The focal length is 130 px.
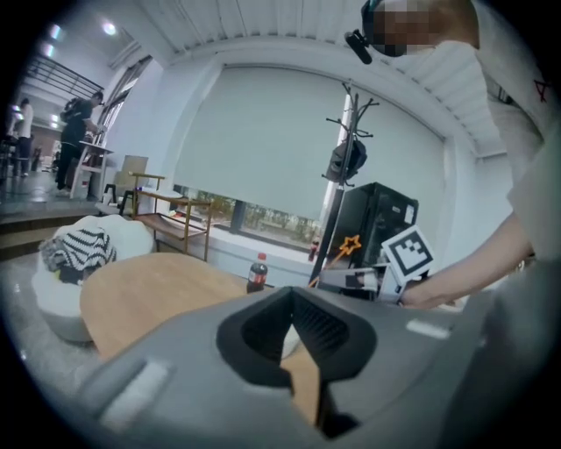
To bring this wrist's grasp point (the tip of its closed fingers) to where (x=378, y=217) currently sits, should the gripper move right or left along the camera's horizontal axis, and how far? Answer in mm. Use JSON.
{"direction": "right", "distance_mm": 502}

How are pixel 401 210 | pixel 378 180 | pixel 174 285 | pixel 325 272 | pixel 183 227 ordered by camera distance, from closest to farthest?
pixel 325 272 → pixel 174 285 → pixel 401 210 → pixel 183 227 → pixel 378 180

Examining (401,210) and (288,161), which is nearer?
(401,210)

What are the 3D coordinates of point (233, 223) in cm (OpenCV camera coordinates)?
(-49.2, 3.6, 124.9)

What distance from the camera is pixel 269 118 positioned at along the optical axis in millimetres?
1154

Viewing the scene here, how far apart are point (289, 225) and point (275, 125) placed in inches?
40.57

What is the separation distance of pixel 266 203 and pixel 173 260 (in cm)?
89.3

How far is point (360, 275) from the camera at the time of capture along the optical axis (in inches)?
6.97

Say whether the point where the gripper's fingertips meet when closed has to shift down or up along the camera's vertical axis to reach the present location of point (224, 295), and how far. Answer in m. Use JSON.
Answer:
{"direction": "down", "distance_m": 0.190}

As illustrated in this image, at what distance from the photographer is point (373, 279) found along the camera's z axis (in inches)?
6.36

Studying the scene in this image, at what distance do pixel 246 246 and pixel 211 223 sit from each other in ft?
1.785

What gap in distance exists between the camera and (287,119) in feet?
3.771

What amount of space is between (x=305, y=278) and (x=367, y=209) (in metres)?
0.723

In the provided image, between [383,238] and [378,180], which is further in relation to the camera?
[378,180]

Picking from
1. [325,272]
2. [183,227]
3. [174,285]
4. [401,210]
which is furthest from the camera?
[183,227]

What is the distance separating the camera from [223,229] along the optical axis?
1.289 metres

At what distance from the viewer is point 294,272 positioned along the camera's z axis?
102.6 cm

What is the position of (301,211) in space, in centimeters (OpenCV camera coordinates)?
(17.1, -7.2, 120.9)

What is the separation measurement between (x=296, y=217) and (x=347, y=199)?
0.515m

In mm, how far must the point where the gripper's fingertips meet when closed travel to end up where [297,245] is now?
1224

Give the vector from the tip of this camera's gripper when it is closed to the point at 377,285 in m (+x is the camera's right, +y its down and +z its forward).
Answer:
(0.128, 0.042, 0.045)

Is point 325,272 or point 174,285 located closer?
point 325,272

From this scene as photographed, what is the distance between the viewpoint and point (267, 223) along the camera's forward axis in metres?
1.350

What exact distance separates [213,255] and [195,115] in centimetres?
164.8

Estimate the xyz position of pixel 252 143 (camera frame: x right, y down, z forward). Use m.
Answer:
(-0.311, -0.753, 1.178)

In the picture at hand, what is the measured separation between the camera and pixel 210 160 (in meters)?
1.200

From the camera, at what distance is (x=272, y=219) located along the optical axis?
1.341 metres
